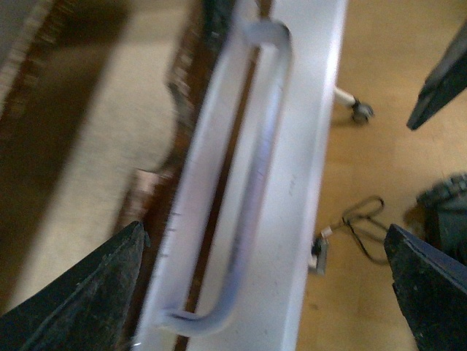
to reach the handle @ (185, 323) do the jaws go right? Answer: No
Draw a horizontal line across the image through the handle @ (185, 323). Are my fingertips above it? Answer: Yes
